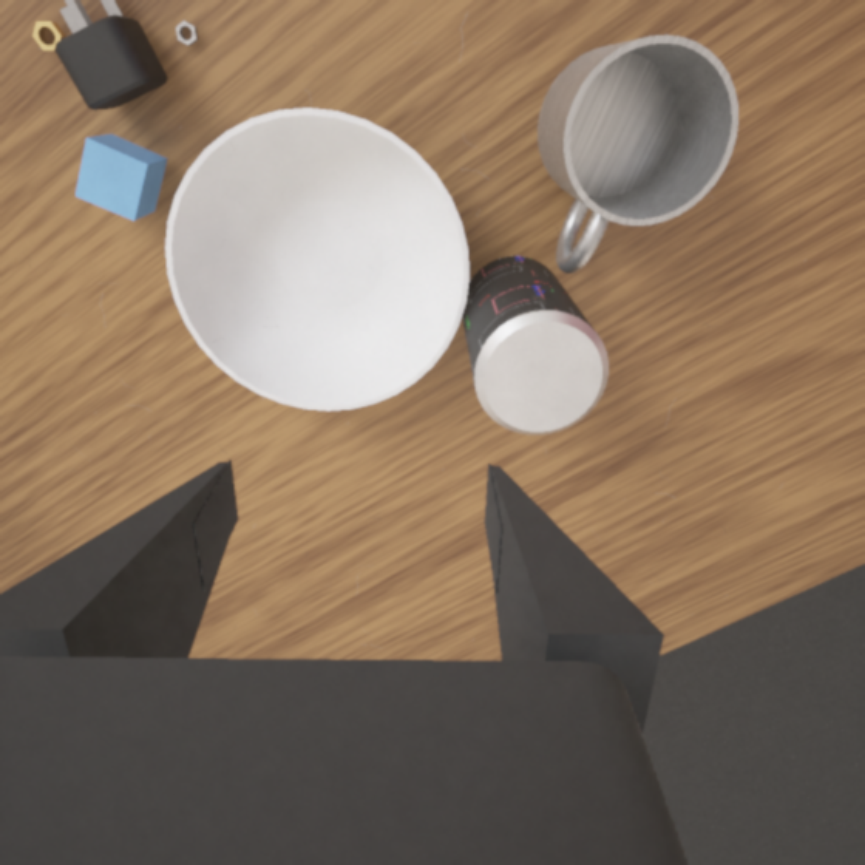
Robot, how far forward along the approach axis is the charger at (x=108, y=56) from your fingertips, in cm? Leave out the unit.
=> 23.0
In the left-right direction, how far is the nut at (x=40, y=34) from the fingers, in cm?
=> 18.7 to the left
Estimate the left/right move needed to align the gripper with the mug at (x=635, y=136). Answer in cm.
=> 13.8 to the right
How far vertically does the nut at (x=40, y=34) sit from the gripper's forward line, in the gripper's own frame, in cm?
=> 13.0 up
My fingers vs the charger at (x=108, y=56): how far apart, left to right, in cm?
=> 14.0 to the left
